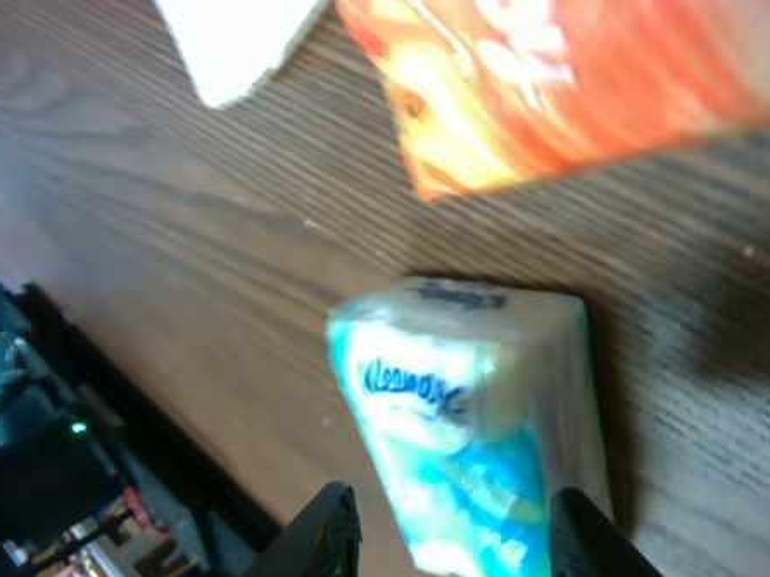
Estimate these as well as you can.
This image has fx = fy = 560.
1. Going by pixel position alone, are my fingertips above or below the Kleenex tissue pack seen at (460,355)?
Below
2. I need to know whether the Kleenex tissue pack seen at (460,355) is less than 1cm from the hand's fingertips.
No
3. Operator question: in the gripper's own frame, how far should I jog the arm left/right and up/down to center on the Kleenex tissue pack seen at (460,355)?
Left 0.1cm and up 2.3cm
